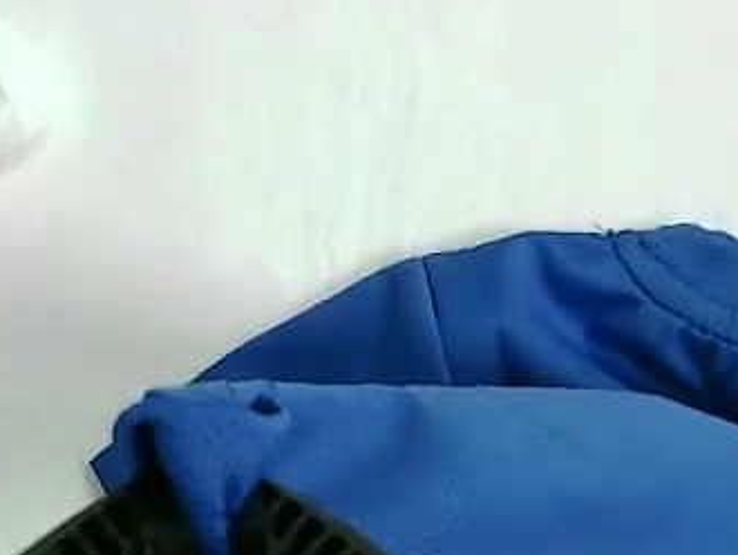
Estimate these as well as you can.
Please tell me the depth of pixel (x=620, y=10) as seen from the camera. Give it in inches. 11.8
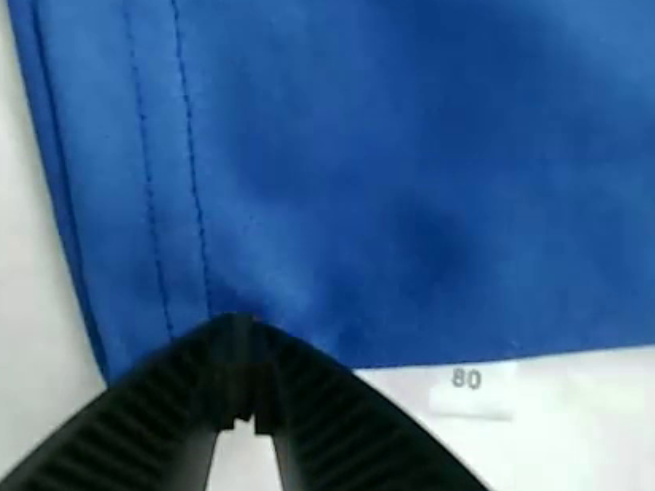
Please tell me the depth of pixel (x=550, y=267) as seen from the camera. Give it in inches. 5.1
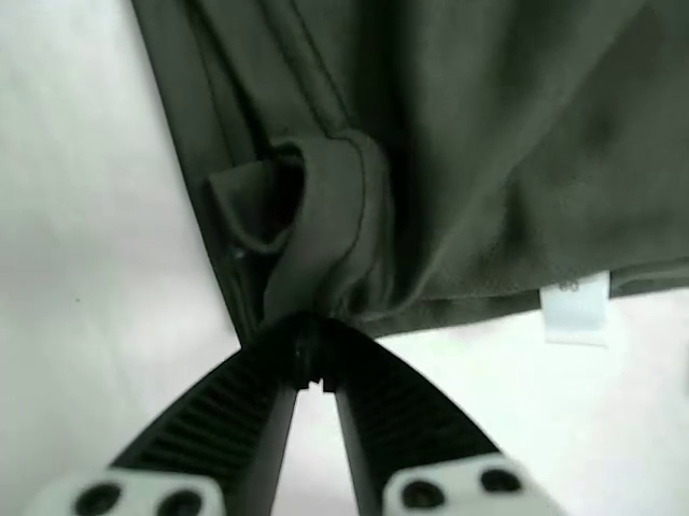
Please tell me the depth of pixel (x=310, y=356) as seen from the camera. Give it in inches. 4.6
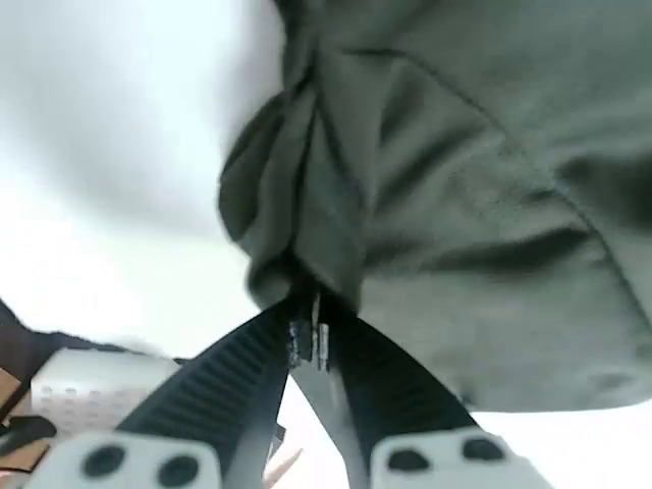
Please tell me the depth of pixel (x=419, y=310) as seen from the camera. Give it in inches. 5.5
